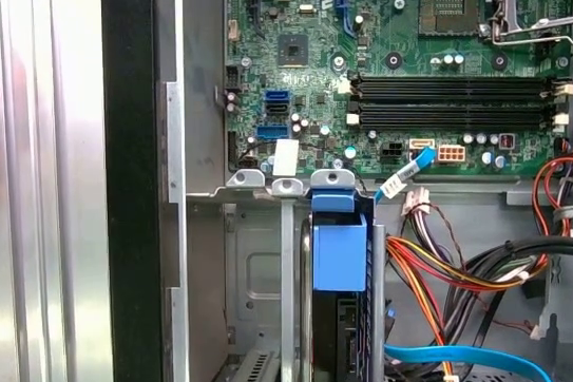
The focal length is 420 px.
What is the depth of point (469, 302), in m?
0.267
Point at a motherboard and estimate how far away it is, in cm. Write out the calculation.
Location: (370, 73)
Edges: (225, 81), (570, 81)
Span in the image = 570 − 225 = 345 px
Physical span ≈ 23.8 cm
Depth = focal length × physical span / span in the image = 420 × 23.8 / 345 = 29.0 cm
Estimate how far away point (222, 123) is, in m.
0.301
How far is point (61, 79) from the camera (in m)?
0.322
